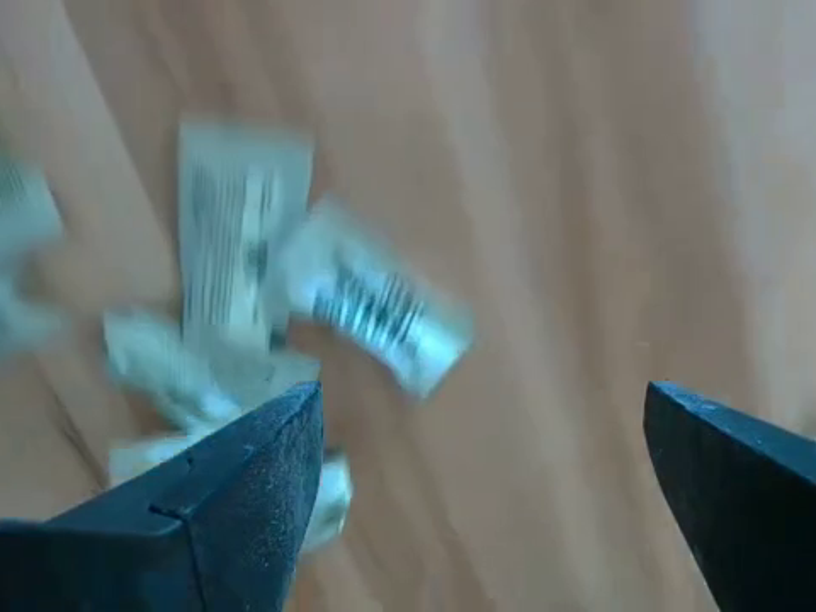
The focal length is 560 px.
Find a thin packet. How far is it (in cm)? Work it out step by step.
Location: (339, 279)
Opposite edges: (286, 241), (447, 370)
Size in pixels = √((447 − 286)² + (370 − 241)²) = 206 px
True size ≈ 6.3 cm
Depth = focal length × true size ÷ size in pixels = 560 × 6.3 ÷ 206 = 17.1 cm
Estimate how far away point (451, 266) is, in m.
0.17
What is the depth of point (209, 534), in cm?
6.3
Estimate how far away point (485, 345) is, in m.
0.18
